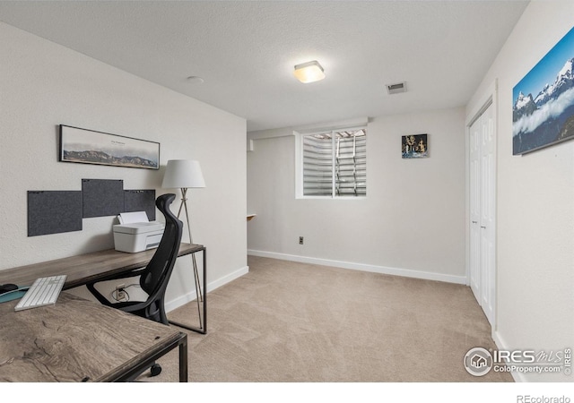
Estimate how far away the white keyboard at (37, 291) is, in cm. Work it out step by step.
Edges: (14, 310), (66, 275)
Actual span ≈ 30.0 cm
Span in the image = √((66 - 14)² + (310 - 275)²) = 63 px
Focal length ≈ 270 px
Depth = focal length × actual span / span in the image = 270 × 30.0 / 63 = 128.6 cm
